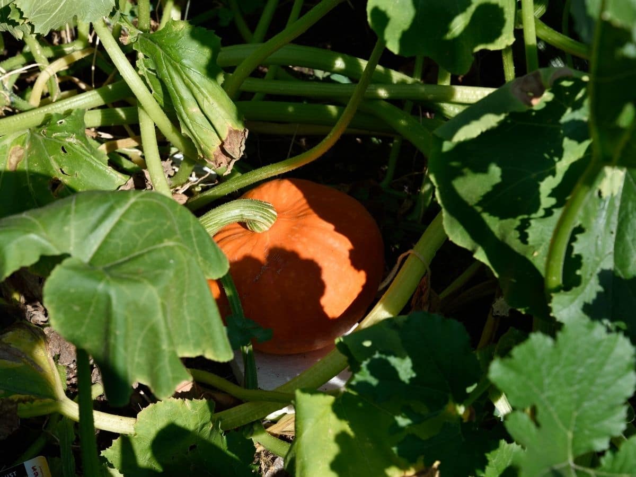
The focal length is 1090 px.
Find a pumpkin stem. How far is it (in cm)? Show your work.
Position in the image: (240, 213)
Opposite edges: (199, 219), (276, 213)
Span in the image = sqrt((276 - 199)**2 + (219 - 213)**2) = 77 px
True span ~ 10.7 cm
Depth = focal length * true span / span in the image = 1090 * 10.7 / 77 = 151.5 cm
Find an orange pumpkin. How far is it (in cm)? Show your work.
Position in the image: (303, 265)
Opposite edges: (275, 353), (328, 187)
Span in the image = sqrt((328 - 275)**2 + (353 - 187)**2) = 174 px
True span ~ 24.4 cm
Depth = focal length * true span / span in the image = 1090 * 24.4 / 174 = 152.9 cm
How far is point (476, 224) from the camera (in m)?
1.278
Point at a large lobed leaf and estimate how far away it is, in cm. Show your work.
Position in the image: (513, 176)
Opposite edges: (508, 302), (534, 73)
Span in the image = sqrt((534 - 508)**2 + (302 - 73)**2) = 230 px
True span ~ 26.5 cm
Depth = focal length * true span / span in the image = 1090 * 26.5 / 230 = 125.6 cm
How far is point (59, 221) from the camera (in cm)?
114.7
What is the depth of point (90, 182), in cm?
152.1
